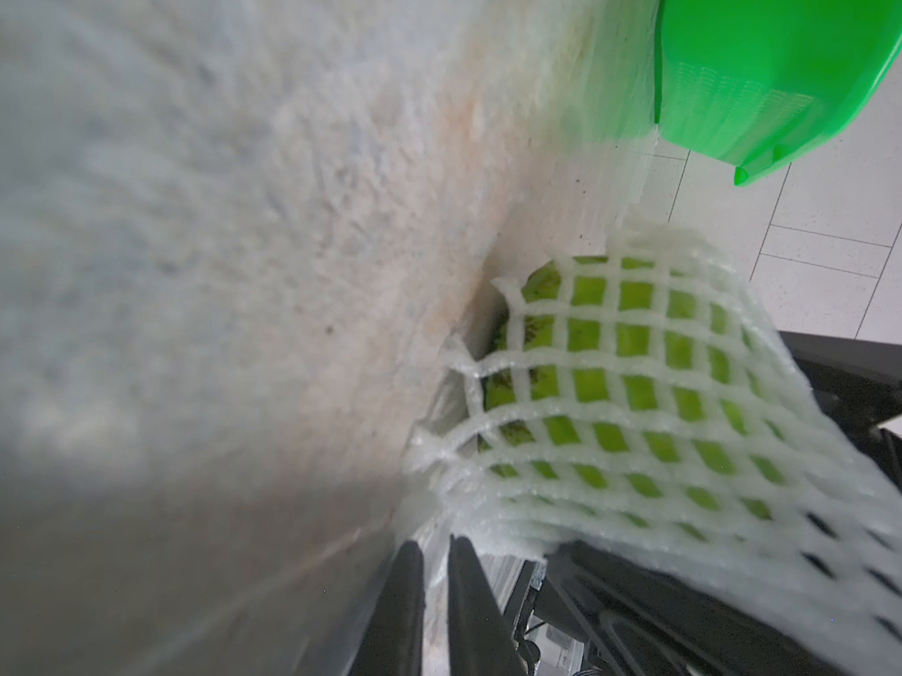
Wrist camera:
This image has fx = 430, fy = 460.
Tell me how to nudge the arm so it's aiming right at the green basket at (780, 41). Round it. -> right by 16 centimetres, up by 10 centimetres
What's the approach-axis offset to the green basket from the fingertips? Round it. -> 17 centimetres
